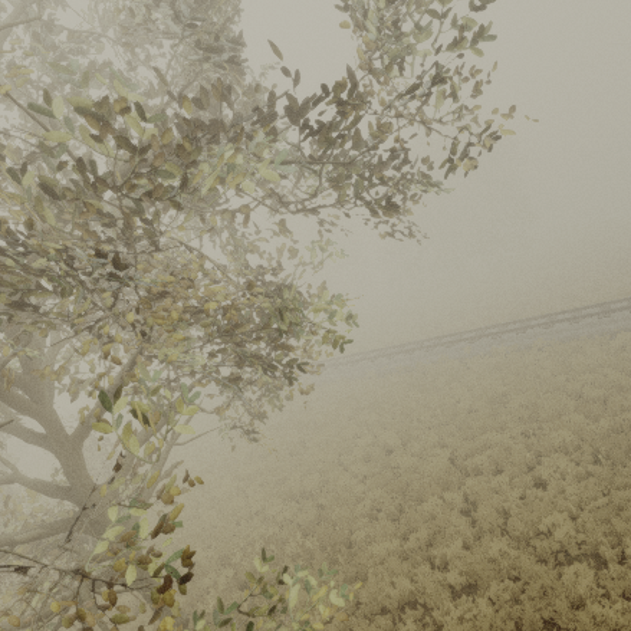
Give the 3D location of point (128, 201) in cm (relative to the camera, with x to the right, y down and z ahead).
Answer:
(-303, -183, 812)

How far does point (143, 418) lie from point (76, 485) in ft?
18.1

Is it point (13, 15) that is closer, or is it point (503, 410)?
point (13, 15)

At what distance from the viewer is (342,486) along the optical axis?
12840 millimetres

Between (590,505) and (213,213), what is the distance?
967cm

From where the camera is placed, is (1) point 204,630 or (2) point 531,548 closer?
(1) point 204,630

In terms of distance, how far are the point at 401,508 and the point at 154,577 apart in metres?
9.90

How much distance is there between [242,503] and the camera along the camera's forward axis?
14808 mm

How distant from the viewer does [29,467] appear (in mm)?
31106

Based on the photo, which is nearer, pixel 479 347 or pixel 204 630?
pixel 204 630

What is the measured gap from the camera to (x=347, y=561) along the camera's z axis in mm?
9745

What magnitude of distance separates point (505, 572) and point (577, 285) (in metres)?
25.3

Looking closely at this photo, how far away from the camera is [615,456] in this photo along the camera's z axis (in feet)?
34.0

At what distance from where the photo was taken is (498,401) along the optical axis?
15965mm

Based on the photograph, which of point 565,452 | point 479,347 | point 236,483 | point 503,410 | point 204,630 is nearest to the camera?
point 204,630

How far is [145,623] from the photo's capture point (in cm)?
1057

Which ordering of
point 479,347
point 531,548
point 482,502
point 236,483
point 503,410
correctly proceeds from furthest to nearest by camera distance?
point 479,347, point 236,483, point 503,410, point 482,502, point 531,548

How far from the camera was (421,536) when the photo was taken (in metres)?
9.63

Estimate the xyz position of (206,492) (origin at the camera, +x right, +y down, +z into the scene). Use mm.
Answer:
(-3958, 6568, 16876)
